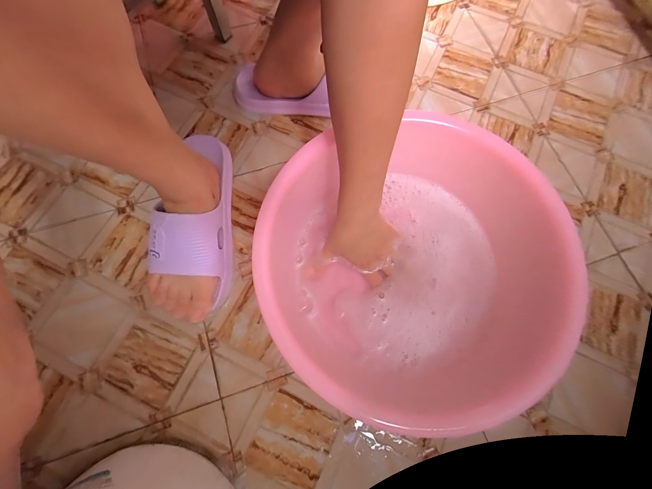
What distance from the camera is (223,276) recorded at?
0.365 m

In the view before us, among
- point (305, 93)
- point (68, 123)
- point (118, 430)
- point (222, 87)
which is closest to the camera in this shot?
point (68, 123)

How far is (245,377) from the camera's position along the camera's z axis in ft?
1.169

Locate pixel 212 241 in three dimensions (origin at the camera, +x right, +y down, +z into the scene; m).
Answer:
(-0.144, -0.004, 0.351)

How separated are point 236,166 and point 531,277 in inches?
17.04

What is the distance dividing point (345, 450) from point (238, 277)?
0.849ft

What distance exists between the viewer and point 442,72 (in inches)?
19.07

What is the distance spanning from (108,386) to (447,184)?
0.522 m

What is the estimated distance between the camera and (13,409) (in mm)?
180

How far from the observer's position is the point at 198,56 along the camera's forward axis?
19.46 inches

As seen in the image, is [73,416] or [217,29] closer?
[73,416]

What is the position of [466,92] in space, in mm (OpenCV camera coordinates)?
(247, -267, 484)

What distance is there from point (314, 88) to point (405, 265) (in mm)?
293

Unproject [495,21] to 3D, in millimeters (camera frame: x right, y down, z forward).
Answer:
(314, -412, 510)

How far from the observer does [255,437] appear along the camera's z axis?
1.105ft

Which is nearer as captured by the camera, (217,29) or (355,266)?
(355,266)

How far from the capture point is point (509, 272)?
0.353 meters

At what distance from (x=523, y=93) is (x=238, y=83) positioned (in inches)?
18.98

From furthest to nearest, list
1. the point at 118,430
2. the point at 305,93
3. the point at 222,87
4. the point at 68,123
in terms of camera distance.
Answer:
the point at 222,87 > the point at 305,93 > the point at 118,430 > the point at 68,123

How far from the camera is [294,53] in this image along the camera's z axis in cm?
36.2

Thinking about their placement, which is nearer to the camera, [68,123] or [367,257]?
[68,123]

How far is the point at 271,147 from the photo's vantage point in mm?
452

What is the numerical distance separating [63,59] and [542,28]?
701mm
